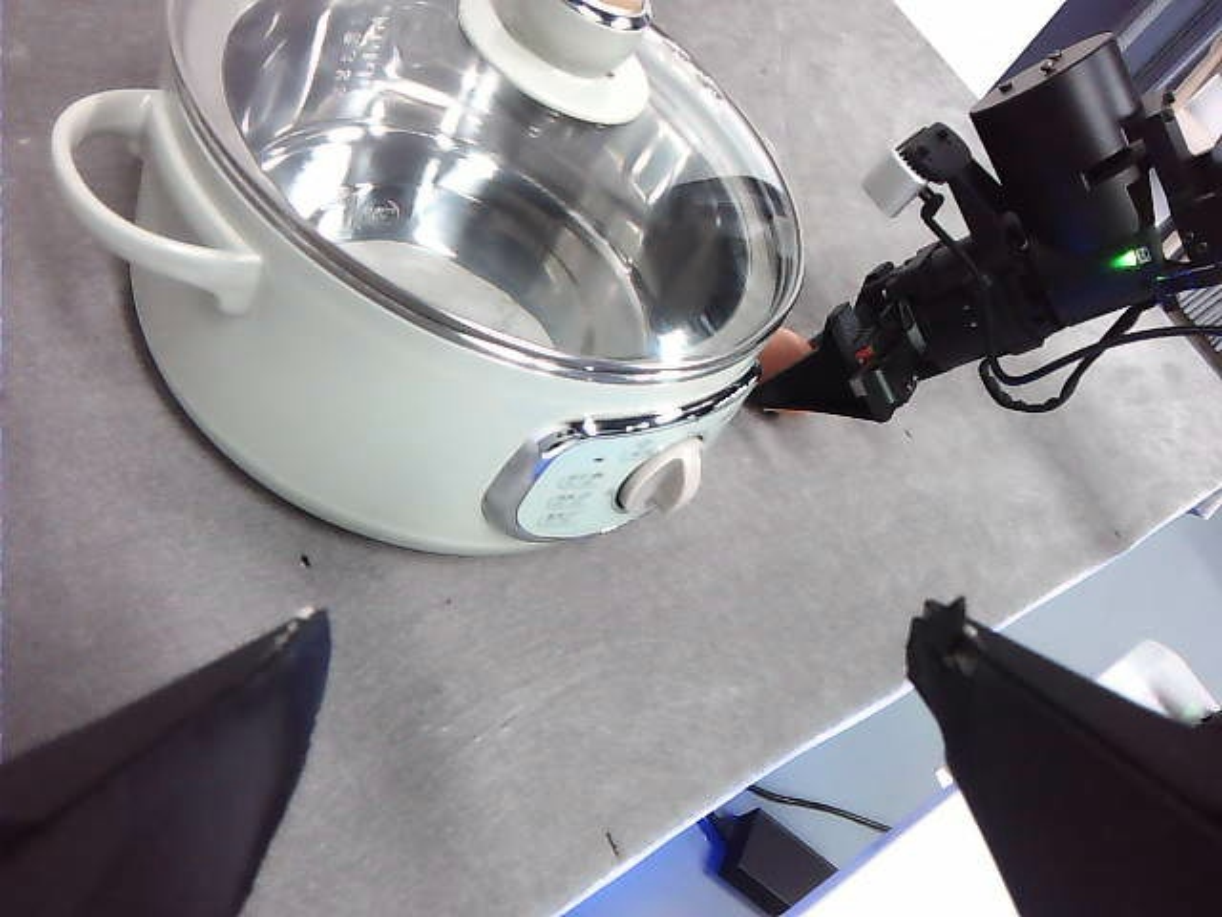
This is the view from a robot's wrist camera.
Would the round knob @ (663, 486) turn out too wide for fingers spreading to 0.8 inches?
A. Yes B. No
A
To land on the lid @ (575, 243), should the round knob @ (663, 486) move up or down on screen?
A. down B. up
B
Which vertical direction in the frame gets the round knob @ (663, 486) over to the pot @ (464, 256)?
A. down B. up
B
The round knob @ (663, 486): which way does the pot @ (464, 256) have to move to get there, right or left?
A. right B. left
A
